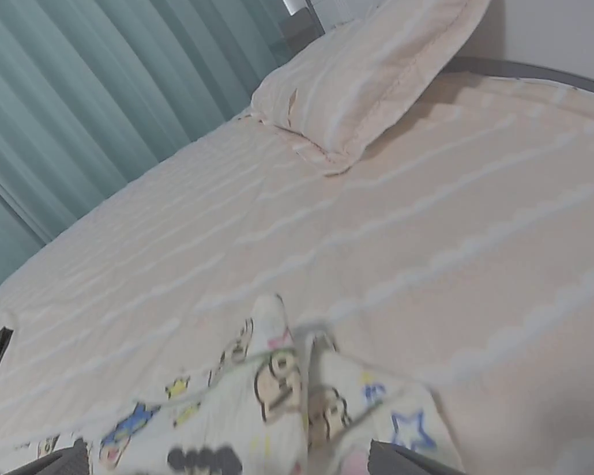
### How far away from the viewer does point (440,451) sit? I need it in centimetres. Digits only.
11.3

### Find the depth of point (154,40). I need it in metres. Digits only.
1.178

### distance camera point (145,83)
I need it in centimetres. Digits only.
124.6

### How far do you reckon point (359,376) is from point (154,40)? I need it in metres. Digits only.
1.567

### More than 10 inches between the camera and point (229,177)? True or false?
true

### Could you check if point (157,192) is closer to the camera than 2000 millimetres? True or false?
true

